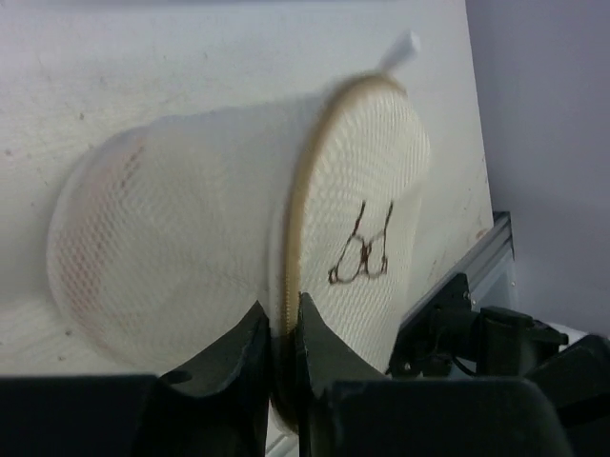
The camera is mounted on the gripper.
Q: does the bag seen at (182, 228) sit closer to the lens than the spot at (295, 60) does
True or false?
A: true
Q: Compute the depth of the spot at (574, 426) in camera coordinates.
A: around 0.152 m
Q: what is distance of the spot at (563, 390) to the camera
A: around 0.162 m
Q: What's the range from the camera to the spot at (562, 340)?
A: around 0.394 m
Q: Which is nearer to us in this shot, the spot at (118, 387) or the spot at (163, 78)?
A: the spot at (118, 387)
Q: Need depth of the spot at (311, 338) from the camera.
A: around 0.093 m
Q: How far from the spot at (163, 78) is the bag seen at (182, 228)?
A: around 0.136 m
